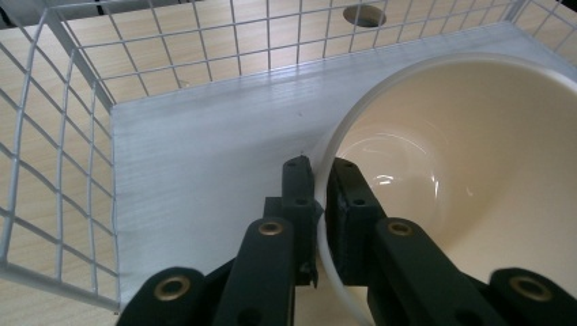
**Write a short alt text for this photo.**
A black gripper holds the rim of a cream-coloured round container over a white wire basket.

**When you look at this photo, can you tell me which of the two, the mug at 476,177 or pixel 369,35, is positioned farther away from the camera that took it?**
pixel 369,35

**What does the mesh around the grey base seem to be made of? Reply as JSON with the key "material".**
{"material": "metal wire"}

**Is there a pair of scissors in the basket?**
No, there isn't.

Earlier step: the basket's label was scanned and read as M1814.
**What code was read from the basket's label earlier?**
M1814

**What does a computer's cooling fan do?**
It moves air over the hot parts so that they don't overheat.

